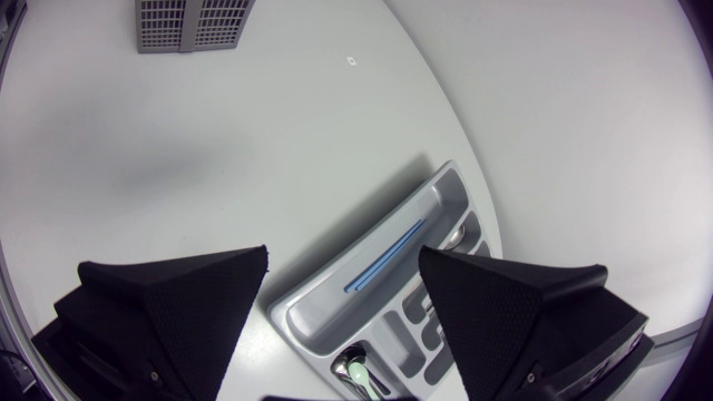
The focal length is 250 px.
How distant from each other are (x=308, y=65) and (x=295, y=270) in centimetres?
29.0

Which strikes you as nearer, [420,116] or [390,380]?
[390,380]

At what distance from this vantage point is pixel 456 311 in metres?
0.072

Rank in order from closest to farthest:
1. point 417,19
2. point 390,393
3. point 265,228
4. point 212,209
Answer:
point 212,209 → point 265,228 → point 390,393 → point 417,19

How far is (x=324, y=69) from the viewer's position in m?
0.367

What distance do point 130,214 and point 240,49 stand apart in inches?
9.97

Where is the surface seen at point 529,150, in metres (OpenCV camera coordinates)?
(0.429, -0.086, 0.477)

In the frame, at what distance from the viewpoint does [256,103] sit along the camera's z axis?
29.1cm

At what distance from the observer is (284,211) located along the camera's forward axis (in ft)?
0.922

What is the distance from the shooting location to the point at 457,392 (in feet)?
1.214

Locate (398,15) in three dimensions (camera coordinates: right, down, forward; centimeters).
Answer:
(14.0, -46.7, 56.0)

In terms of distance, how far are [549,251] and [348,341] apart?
2.004ft

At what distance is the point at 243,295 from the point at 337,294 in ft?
0.765

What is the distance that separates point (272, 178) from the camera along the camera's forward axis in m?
0.282

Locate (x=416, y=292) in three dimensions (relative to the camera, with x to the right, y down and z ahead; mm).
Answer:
(107, 160, 354)

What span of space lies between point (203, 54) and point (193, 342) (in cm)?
33.8

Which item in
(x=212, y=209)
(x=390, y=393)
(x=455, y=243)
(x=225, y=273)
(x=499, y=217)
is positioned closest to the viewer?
(x=225, y=273)

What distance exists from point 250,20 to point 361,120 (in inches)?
9.61

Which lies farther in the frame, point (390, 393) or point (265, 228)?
point (390, 393)

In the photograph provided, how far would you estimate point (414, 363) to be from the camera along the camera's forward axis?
0.961 ft

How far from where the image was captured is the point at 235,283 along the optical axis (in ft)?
0.232

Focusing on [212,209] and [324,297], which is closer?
[212,209]

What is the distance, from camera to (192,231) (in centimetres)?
21.9
